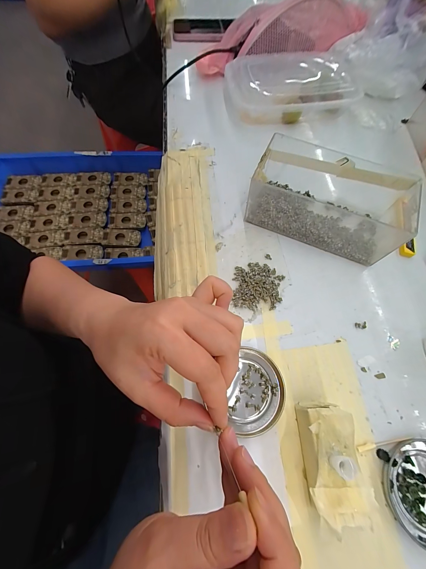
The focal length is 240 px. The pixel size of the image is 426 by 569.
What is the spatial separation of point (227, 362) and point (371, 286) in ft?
0.782

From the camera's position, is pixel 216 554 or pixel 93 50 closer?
pixel 216 554

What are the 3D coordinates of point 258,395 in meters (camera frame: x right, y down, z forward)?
(0.046, 0.111, 0.237)

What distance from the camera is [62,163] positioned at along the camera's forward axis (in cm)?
68.3

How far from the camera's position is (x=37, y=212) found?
644 millimetres

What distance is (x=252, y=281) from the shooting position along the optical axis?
0.282 meters

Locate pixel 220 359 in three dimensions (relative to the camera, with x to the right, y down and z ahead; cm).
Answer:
(0.5, 4.9, 15.2)

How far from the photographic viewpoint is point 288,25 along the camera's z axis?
0.414m

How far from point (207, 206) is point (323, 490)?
0.319m

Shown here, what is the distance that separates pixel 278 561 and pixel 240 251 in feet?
0.856

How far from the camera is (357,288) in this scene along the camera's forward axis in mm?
290

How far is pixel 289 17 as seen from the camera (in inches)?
16.10

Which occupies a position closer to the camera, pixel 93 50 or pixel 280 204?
pixel 280 204

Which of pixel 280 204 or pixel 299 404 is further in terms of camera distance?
pixel 280 204

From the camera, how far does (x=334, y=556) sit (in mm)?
190

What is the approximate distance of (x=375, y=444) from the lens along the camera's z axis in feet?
0.730

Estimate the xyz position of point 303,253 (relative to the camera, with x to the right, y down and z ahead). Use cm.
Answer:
(11.8, -4.0, 30.8)

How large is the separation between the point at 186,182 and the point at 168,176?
0.113 feet

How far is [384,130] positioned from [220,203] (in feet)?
1.113

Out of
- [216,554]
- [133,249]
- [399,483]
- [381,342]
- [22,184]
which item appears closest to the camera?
[216,554]

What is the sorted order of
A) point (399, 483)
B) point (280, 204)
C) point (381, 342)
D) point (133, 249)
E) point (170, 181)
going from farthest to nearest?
1. point (133, 249)
2. point (170, 181)
3. point (280, 204)
4. point (381, 342)
5. point (399, 483)

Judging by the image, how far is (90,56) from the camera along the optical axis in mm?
649

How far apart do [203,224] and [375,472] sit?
0.315 meters
